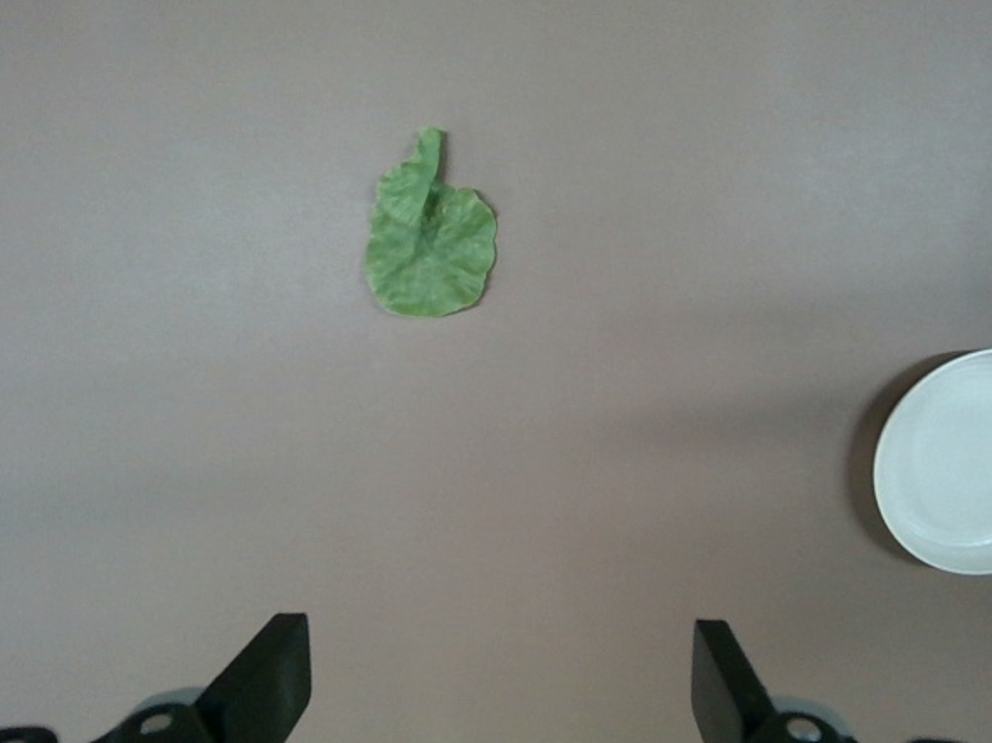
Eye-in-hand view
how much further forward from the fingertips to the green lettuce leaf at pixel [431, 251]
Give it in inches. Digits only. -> 14.9
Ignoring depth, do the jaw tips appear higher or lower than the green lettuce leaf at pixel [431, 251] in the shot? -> lower
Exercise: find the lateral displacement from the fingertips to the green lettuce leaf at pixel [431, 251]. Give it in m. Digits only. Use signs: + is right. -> -0.081
